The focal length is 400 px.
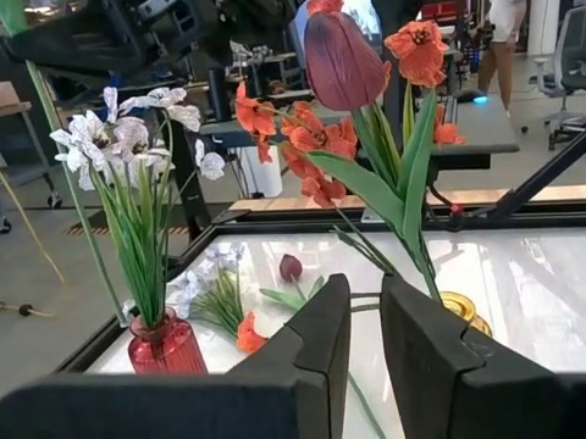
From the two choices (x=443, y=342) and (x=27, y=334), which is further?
(x=27, y=334)

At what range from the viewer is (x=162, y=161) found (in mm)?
284

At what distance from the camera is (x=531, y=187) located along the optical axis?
0.58 m

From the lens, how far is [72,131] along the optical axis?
21.3 centimetres

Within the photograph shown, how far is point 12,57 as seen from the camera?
10.39 inches

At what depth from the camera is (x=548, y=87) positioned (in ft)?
11.26

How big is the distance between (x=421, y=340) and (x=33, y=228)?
159.47 inches

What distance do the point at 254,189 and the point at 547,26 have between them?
3858 mm

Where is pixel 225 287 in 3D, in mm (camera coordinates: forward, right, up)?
(550, -91, -93)

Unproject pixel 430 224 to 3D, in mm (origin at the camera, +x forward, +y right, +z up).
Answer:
(643, 230, -9)

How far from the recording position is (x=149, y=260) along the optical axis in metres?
0.29

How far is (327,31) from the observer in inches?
6.67

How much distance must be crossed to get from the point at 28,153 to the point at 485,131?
407.6 centimetres

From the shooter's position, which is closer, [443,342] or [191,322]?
[443,342]

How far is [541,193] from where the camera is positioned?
682mm

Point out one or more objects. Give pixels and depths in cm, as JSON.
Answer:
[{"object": "red vase", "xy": [167, 348], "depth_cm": 31.1}, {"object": "dark red tulip", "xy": [344, 55], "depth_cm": 17.1}]

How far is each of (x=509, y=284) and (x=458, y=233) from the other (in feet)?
0.50

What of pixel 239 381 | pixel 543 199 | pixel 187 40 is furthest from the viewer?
pixel 543 199
